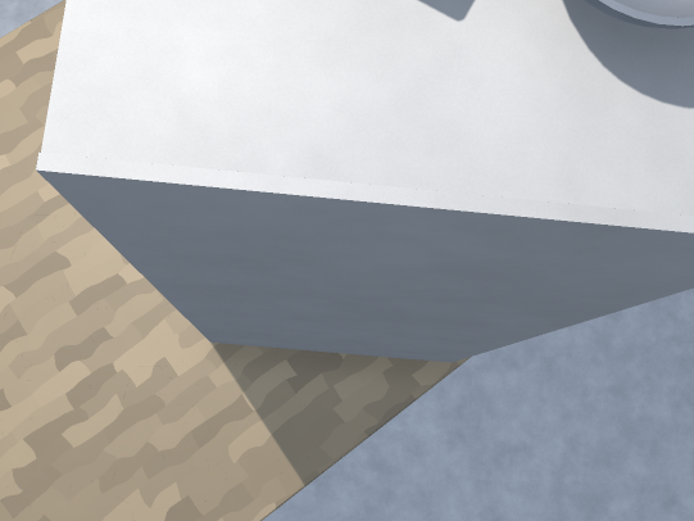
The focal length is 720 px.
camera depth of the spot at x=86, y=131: 9.7 in
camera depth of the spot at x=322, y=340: 27.9 in
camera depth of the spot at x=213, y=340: 31.3 in
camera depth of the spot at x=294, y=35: 10.3 in
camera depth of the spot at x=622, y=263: 12.2 in
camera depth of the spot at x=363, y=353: 31.9 in
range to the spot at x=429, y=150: 10.1 in
